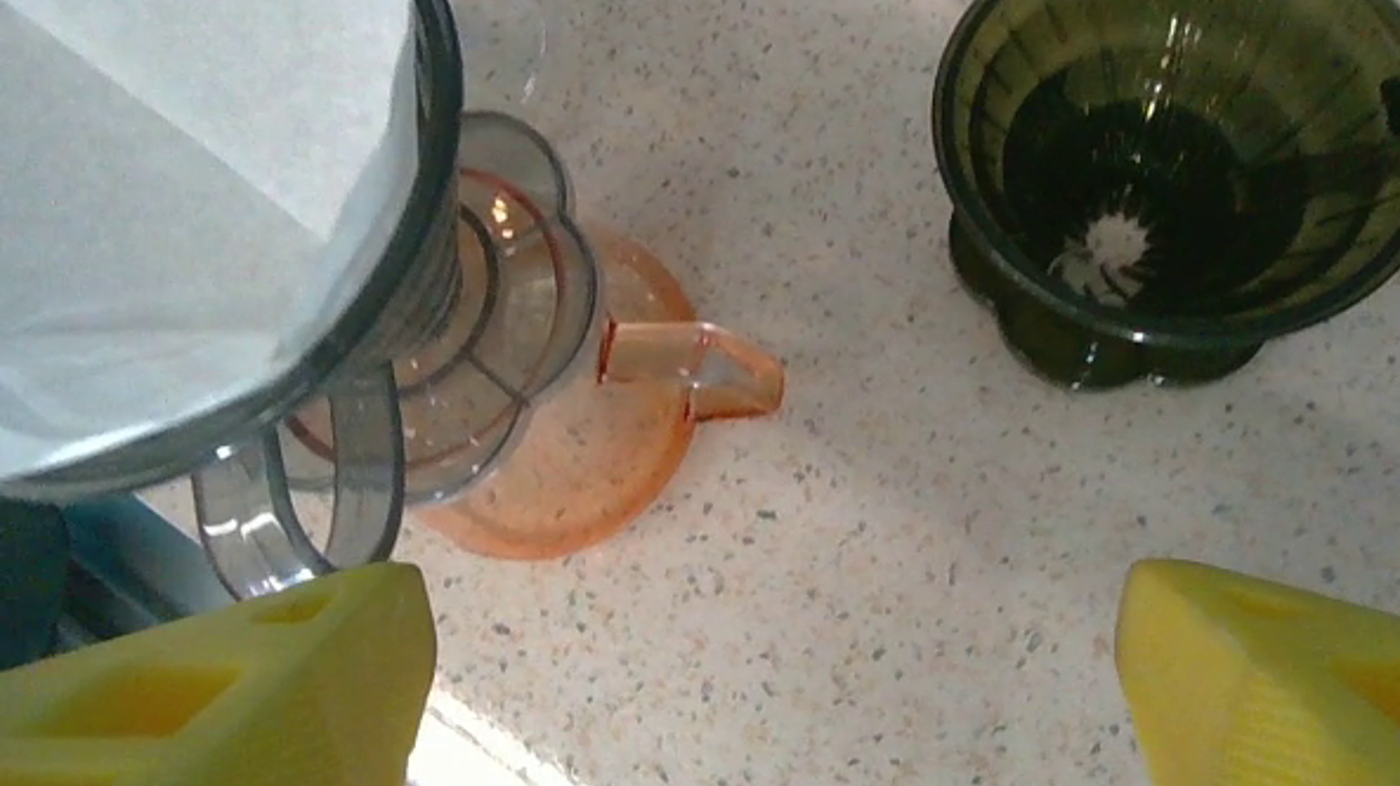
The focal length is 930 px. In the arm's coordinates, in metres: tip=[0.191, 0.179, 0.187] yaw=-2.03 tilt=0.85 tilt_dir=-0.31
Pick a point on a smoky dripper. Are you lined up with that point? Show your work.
Smoky dripper: at (421, 197)
Where the gripper would land if lowered straight down: (881, 627)
Error right in the picture ≈ -0.051 m
Error up in the picture ≈ 0.055 m
Picture right, in the arm's axes = (cos(yaw), sin(yaw)) = (cos(-2.03), sin(-2.03)) = (-0.443, -0.896)
Picture up, in the arm's axes = (-sin(yaw), cos(yaw)) = (0.896, -0.443)
Move = error right × picture right + error up × picture up = -0.051 × (-0.443, -0.896) + 0.055 × (0.896, -0.443) = (0.072, 0.021) m
Target = tip + move = (0.191, 0.179) + (0.072, 0.021) = (0.263, 0.200) m
Length of the move = √(0.072² + 0.021²) = 0.075 m
Lined up (within 0.02 m)? 0.075 ≥ 0.02, so no
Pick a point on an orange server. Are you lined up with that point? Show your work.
Orange server: at (591, 447)
Where the gripper would land if lowered straight down: (881, 627)
Error right in the picture ≈ -0.083 m
Error up in the picture ≈ 0.050 m
Picture right, in the arm's axes = (cos(yaw), sin(yaw)) = (cos(-2.03), sin(-2.03)) = (-0.443, -0.896)
Picture up, in the arm's axes = (-sin(yaw), cos(yaw)) = (0.896, -0.443)
Move = error right × picture right + error up × picture up = -0.083 × (-0.443, -0.896) + 0.050 × (0.896, -0.443) = (0.082, 0.052) m
Target = tip + move = (0.191, 0.179) + (0.082, 0.052) = (0.273, 0.231) m
Length of the move = √(0.082² + 0.052²) = 0.097 m
Lined up (within 0.02 m)? 0.097 ≥ 0.02, so no
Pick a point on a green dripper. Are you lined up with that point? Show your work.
Green dripper: at (1193, 152)
Where the gripper would land if lowered straight down: (881, 627)
Error right in the picture ≈ 0.094 m
Error up in the picture ≈ 0.120 m
Picture right, in the arm's axes = (cos(yaw), sin(yaw)) = (cos(-2.03), sin(-2.03)) = (-0.443, -0.896)
Picture up, in the arm's axes = (-sin(yaw), cos(yaw)) = (0.896, -0.443)
Move = error right × picture right + error up × picture up = 0.094 × (-0.443, -0.896) + 0.120 × (0.896, -0.443) = (0.066, -0.137) m
Target = tip + move = (0.191, 0.179) + (0.066, -0.137) = (0.257, 0.042) m
Length of the move = √(0.066² + (-0.137)²) = 0.152 m
Lined up (within 0.02 m)? 0.152 ≥ 0.02, so no
